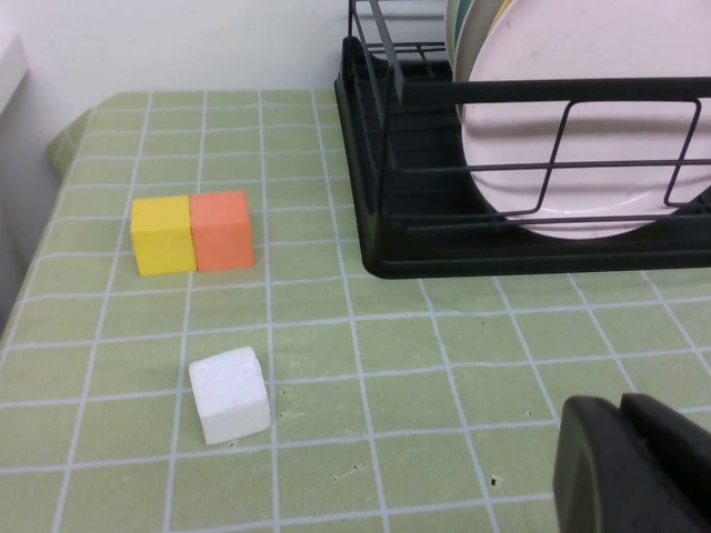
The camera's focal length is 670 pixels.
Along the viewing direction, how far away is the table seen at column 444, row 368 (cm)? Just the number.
38.8
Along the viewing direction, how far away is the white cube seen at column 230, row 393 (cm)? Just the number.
33.4
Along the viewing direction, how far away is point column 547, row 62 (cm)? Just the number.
42.9
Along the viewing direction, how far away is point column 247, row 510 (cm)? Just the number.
31.7
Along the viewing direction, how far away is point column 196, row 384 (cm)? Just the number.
33.8
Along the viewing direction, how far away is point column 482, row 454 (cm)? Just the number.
34.3
